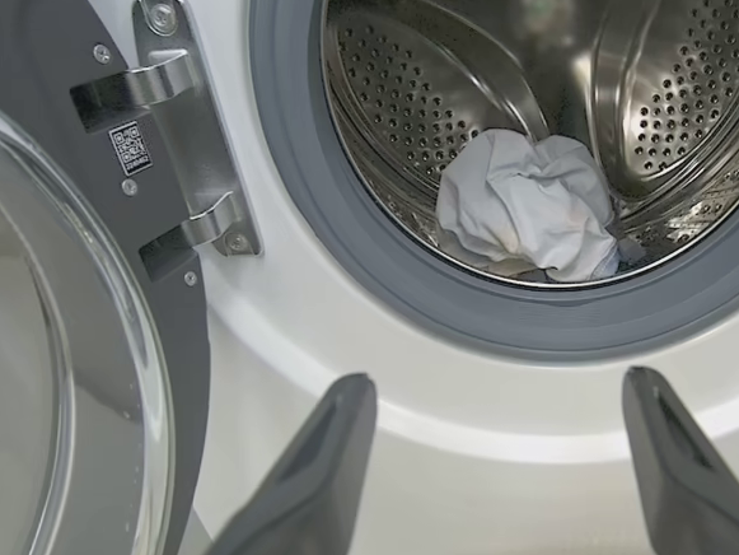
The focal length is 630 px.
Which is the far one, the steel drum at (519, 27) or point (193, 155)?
the steel drum at (519, 27)
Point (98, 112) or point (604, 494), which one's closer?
point (98, 112)
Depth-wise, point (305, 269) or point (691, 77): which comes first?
point (305, 269)
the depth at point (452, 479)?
roughly 17.0 in
